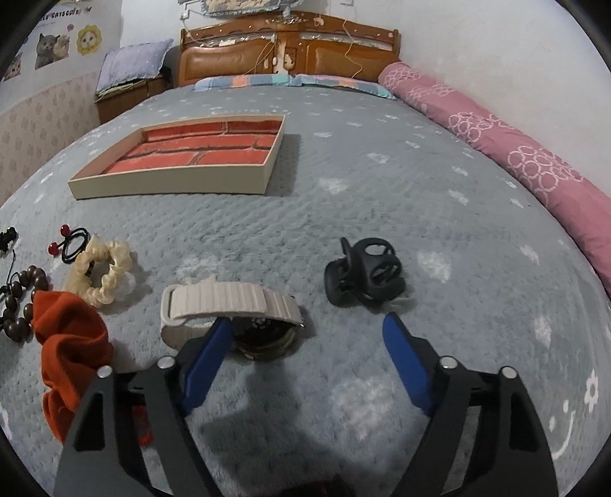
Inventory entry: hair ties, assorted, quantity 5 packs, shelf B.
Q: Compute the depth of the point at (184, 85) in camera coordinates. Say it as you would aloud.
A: One thousand three hundred seventeen millimetres
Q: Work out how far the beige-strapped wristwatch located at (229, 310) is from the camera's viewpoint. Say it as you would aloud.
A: One hundred nine millimetres
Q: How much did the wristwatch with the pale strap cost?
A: Can't tell from the photo.
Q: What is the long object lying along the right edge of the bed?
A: It is a long pink pillow or bolster with a white floral pattern.
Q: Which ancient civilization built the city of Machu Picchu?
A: Machu Picchu was built by the Inca civilization.
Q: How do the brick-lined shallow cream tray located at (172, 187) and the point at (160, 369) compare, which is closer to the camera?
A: The point at (160, 369)
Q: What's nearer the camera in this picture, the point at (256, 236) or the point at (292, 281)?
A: The point at (292, 281)
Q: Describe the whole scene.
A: A gripper with blue-padded fingers is held over a bed with a grey patterned cover. Several small items, including hair ties, a bracelet, a watch and a black object, lie on the bed near a shallow tray with a brick pattern inside. A wooden headboard with brown padded panels stands at the far end.
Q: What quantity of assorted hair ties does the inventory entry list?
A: The entry lists 5 packs of assorted hair ties.
